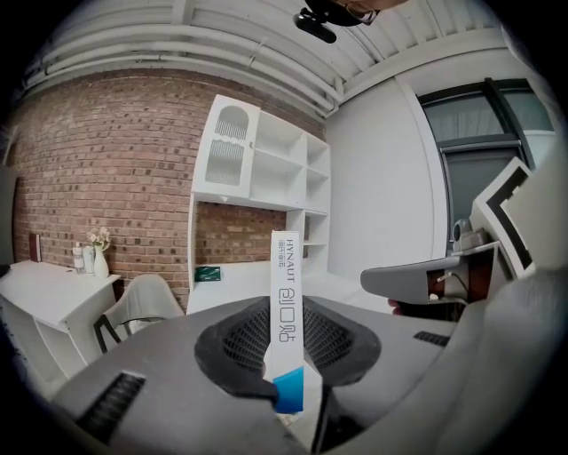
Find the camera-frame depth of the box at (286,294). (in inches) 3.6 in
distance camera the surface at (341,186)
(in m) 1.406 m
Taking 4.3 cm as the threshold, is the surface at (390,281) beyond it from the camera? yes
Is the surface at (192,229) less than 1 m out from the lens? yes
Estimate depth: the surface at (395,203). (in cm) 93.2 cm
